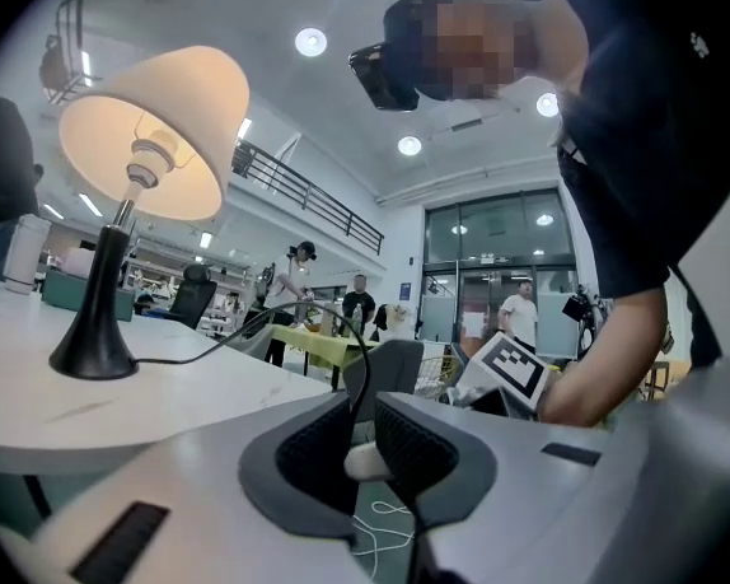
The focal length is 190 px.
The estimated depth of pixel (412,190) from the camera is 4.71 m.
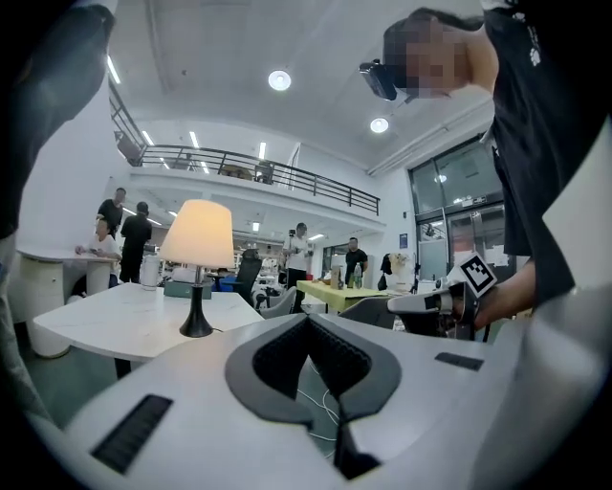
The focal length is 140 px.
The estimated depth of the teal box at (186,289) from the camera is 0.57 m.
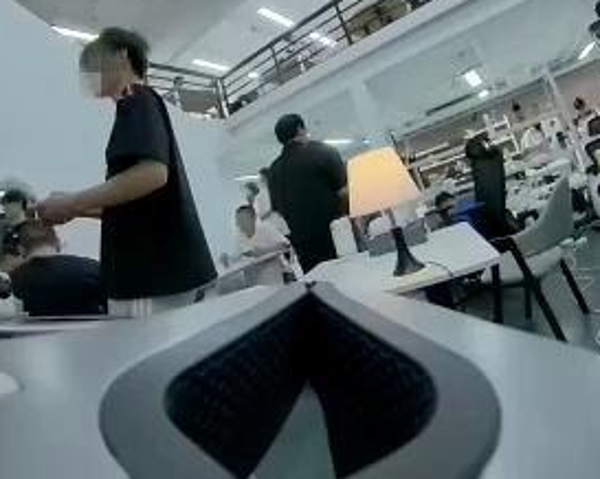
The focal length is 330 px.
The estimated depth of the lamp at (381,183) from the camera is 0.85 m.
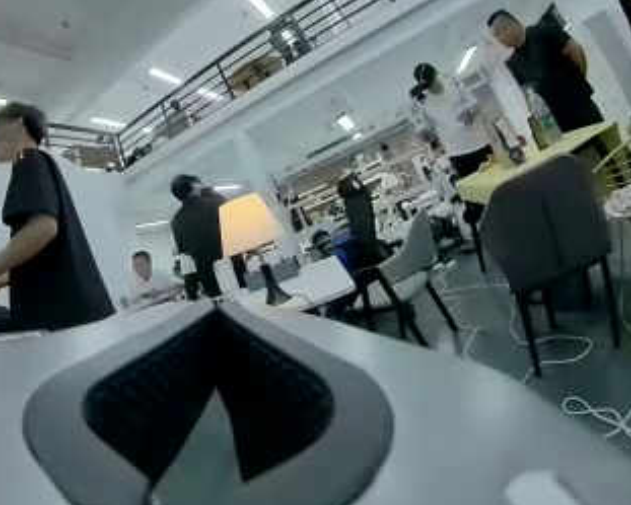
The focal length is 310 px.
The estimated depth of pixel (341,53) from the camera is 3.16 m.
